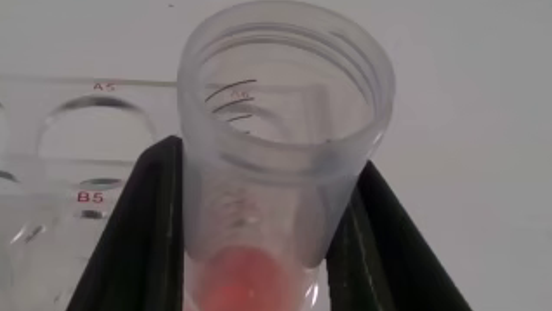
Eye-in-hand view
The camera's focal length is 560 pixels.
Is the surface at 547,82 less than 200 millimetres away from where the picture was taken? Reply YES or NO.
NO.
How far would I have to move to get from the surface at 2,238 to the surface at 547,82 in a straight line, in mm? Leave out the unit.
270
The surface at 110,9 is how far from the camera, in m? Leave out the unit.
0.273
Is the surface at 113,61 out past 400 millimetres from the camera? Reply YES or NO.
NO.
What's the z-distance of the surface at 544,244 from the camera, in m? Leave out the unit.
0.234
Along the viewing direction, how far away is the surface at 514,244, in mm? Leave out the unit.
231
